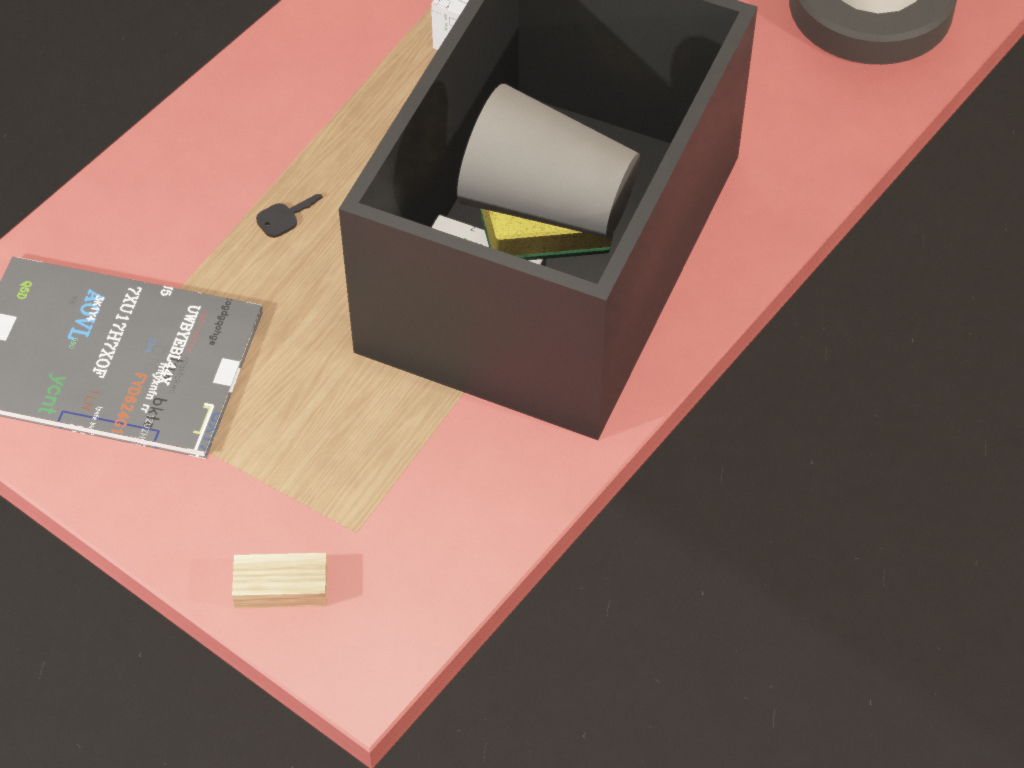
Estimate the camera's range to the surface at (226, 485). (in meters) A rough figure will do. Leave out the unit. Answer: 1.6
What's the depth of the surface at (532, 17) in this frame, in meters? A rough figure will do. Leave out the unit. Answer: 1.7
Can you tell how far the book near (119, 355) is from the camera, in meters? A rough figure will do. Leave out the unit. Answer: 1.6
